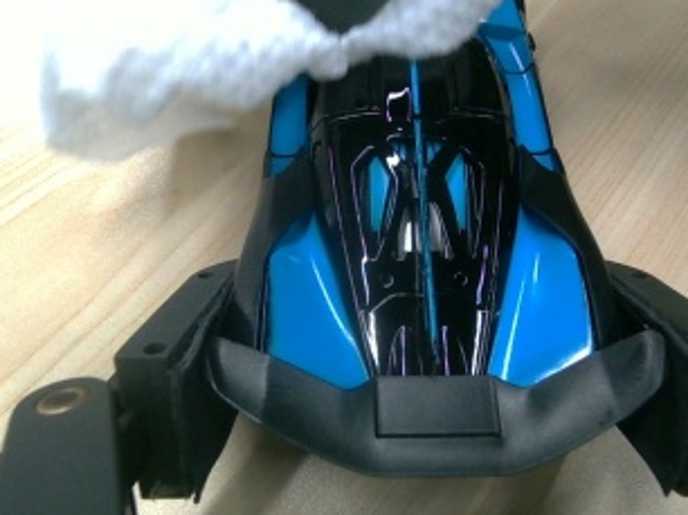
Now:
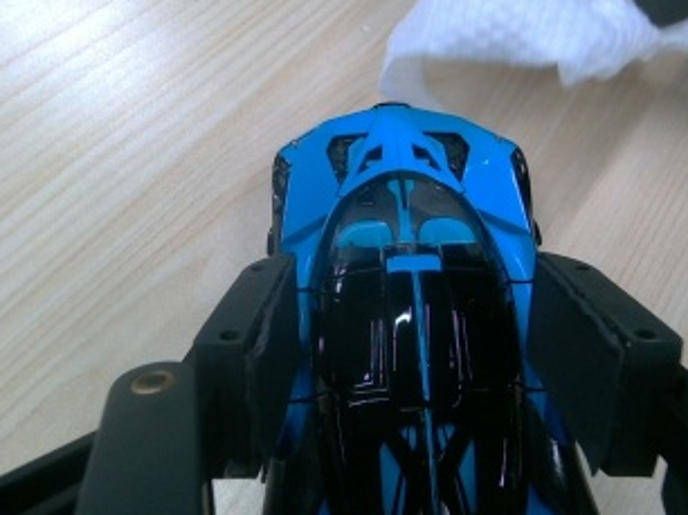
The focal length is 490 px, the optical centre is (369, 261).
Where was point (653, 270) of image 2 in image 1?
[646, 114]
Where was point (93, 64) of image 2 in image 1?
out of view
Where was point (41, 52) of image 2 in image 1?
out of view
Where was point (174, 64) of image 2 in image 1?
out of view
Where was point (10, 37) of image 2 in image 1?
out of view
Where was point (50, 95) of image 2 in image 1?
out of view
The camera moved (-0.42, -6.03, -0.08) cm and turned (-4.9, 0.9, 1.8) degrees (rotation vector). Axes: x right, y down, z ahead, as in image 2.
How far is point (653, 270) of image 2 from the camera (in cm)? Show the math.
Same point in image 1: (646, 114)
Lens distortion: small
With the camera's turn undone = (646, 114) rotated by (4.9, -0.9, -1.8) degrees = (639, 60)
Parallax in y = 60 - 270 = -210 px
Pixels from centre = 60 - 261 = -201 px
Depth = (focal length * move down - pixels from centre * move ahead) / parallax = (490 * (-6.03) - (-201) * (-0.08)) / (-210) = (-2954.7 - 16.08) / (-210) = -2970.78 / (-210) = 14.1 cm
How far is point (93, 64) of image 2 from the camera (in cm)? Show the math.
Same point in image 1: out of view, so can't triangulate
Estimated depth ~ 17.3 cm
